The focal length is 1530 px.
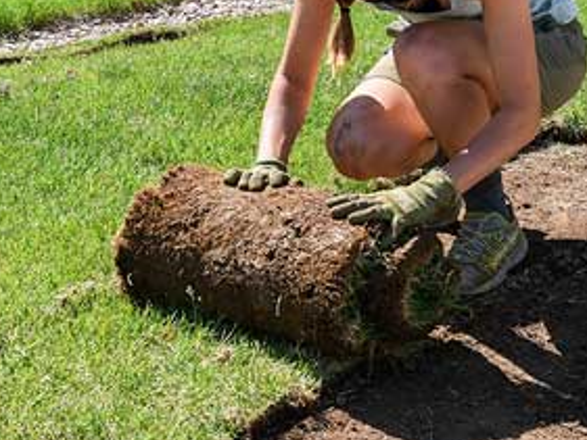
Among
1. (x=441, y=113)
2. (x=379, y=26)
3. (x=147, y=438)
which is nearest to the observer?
(x=147, y=438)

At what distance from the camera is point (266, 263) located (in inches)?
145

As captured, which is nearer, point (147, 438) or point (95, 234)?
point (147, 438)

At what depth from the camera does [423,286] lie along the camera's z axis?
3.76 metres

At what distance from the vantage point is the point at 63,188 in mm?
4934

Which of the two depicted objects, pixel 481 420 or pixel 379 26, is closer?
pixel 481 420

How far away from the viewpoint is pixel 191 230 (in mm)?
3826

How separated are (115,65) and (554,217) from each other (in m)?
2.58

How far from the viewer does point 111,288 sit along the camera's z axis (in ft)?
13.4

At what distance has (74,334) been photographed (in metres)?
3.81

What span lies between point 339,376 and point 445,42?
3.30 feet

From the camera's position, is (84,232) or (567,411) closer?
(567,411)

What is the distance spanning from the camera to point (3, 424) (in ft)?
11.0

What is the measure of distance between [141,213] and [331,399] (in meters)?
0.71

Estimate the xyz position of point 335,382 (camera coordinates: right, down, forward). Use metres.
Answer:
(0.10, 0.38, 3.66)

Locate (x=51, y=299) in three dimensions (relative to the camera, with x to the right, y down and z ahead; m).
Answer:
(-0.63, 0.20, 3.99)

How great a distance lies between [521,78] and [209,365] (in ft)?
3.36

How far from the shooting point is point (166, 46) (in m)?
7.31

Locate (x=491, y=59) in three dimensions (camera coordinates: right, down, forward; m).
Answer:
(0.49, -0.40, 3.79)

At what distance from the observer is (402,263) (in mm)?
3642

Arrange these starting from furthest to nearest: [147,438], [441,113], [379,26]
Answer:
1. [379,26]
2. [441,113]
3. [147,438]

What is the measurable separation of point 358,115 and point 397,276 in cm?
73

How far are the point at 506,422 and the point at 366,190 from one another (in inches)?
56.8
